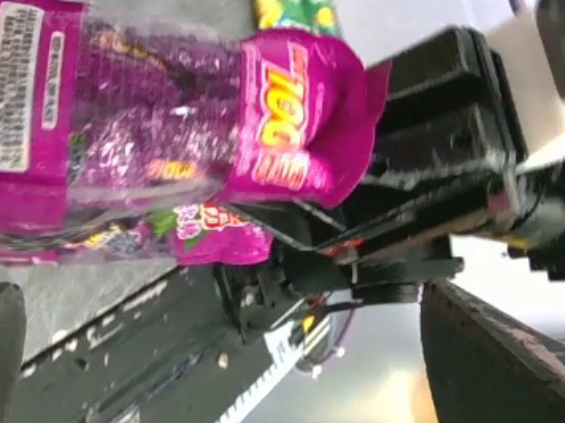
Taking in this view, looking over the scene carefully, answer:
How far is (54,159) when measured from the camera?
19.0 centimetres

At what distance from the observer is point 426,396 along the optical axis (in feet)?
2.705

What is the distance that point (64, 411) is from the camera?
1.288ft

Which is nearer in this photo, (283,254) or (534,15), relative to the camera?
(534,15)

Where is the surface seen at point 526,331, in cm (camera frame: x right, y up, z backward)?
(3.9, -2.0, -11.5)

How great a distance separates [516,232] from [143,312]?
0.247m

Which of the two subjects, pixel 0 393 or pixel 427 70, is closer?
pixel 0 393

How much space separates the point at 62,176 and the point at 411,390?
2.201 ft

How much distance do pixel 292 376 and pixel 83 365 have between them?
9.21 inches

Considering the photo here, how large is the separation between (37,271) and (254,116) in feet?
0.774

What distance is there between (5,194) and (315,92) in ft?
0.333

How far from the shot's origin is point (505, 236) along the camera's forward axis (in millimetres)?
340

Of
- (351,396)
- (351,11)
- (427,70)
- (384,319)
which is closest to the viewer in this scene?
(427,70)

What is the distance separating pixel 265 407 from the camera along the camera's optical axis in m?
0.556

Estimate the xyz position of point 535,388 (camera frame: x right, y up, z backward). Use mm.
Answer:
(34, -24, -96)

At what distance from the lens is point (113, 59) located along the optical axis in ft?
0.635

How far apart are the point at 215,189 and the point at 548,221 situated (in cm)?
19.2

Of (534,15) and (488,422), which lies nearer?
(488,422)

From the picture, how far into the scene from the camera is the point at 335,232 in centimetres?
29.7

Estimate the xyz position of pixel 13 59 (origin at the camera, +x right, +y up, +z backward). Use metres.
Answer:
(-0.075, 0.042, -0.185)

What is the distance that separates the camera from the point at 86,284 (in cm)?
42.1

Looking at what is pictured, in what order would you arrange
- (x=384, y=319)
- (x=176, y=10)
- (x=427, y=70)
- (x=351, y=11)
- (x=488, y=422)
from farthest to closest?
(x=351, y=11) → (x=384, y=319) → (x=176, y=10) → (x=427, y=70) → (x=488, y=422)

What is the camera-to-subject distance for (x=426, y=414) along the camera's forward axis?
0.816m
